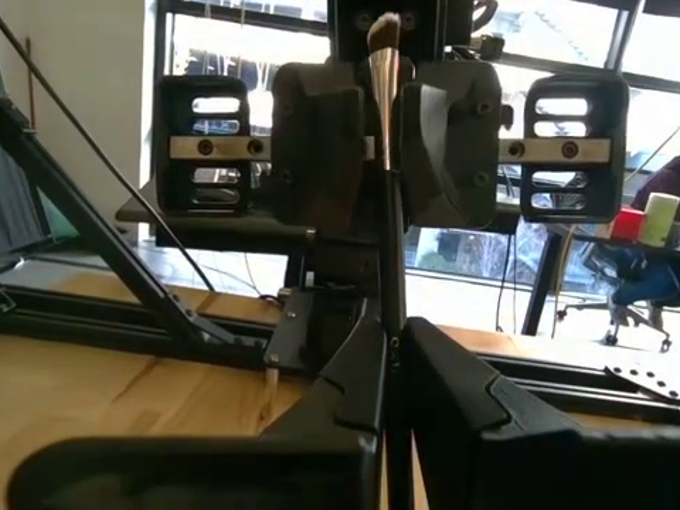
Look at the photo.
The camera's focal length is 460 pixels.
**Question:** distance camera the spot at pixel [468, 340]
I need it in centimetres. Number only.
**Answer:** 56.5

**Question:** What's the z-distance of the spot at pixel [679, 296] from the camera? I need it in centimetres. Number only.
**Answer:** 270.0

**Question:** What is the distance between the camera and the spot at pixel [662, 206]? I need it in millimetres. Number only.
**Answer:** 1887

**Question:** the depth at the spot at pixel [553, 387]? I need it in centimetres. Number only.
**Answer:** 47.4

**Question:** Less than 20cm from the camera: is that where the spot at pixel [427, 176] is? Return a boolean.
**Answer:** true

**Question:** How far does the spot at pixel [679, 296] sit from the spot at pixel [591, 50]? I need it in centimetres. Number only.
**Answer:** 173.9

